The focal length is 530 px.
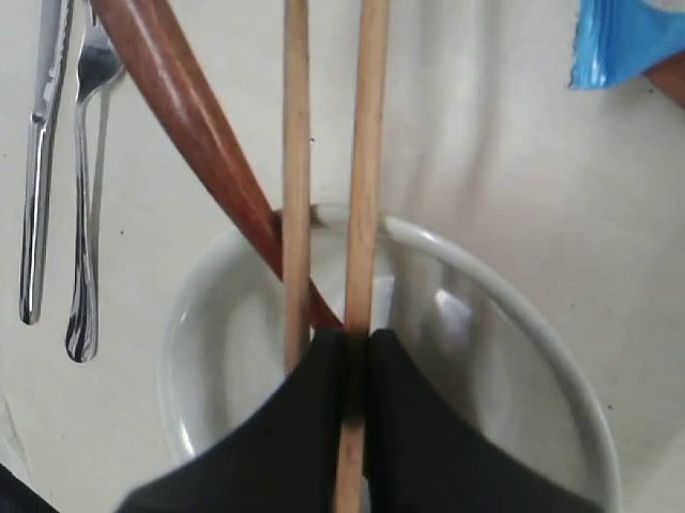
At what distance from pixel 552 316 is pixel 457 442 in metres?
0.098

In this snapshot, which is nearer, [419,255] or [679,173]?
[679,173]

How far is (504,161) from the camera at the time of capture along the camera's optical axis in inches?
6.13

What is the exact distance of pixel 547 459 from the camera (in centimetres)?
16.5

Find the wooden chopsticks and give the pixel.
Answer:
(369, 160)

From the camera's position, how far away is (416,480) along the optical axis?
0.061 meters

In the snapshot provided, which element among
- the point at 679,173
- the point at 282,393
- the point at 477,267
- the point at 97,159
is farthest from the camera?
the point at 97,159

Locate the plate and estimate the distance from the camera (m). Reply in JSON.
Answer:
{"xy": [512, 369], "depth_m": 0.165}

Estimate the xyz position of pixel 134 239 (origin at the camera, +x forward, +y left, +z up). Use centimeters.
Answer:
(23.5, 9.2, -0.2)

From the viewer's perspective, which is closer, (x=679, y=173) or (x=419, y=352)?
(x=679, y=173)

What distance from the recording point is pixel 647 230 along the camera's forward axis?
143 mm

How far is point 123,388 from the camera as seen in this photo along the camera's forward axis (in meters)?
0.259

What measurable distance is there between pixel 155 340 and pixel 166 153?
0.086m

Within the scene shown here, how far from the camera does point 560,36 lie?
5.62 inches

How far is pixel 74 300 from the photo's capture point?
26.2 centimetres

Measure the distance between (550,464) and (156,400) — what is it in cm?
17.3

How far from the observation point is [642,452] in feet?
0.508

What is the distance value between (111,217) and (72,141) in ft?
0.127

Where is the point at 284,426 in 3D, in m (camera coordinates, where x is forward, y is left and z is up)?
(0.076, 0.008, -0.028)
